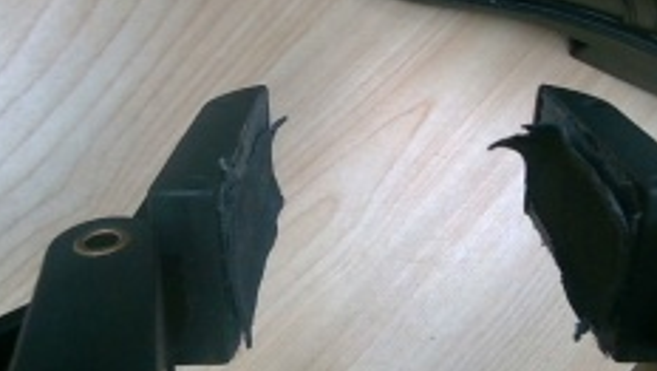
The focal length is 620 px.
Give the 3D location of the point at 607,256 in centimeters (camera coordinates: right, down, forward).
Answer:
(3.8, 1.0, 8.3)

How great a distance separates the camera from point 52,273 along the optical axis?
72mm

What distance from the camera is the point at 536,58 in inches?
9.10

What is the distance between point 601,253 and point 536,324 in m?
0.154

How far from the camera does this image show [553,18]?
20.8 centimetres

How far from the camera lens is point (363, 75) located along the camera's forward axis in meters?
0.220

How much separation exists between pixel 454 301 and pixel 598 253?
141 millimetres

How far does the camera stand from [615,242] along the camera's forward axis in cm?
8.1

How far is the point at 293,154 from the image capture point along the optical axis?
0.215m

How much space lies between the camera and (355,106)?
0.219 m

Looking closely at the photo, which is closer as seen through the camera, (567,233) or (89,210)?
(567,233)

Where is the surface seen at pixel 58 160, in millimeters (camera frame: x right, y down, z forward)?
(-88, -9, 204)

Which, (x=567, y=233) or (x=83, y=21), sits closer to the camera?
(x=567, y=233)

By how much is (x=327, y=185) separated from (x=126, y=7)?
9.2 centimetres

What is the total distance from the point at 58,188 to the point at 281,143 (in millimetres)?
74

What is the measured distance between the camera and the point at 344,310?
217 millimetres

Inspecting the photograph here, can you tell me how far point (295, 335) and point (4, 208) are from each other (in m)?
0.103

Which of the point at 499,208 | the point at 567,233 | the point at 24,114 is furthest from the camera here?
the point at 499,208

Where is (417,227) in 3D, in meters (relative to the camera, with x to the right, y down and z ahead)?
(0.032, 0.015, 0.222)

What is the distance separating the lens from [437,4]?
222mm

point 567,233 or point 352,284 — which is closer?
point 567,233

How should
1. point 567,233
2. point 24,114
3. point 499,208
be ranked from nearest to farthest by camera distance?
point 567,233
point 24,114
point 499,208

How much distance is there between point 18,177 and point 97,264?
148mm
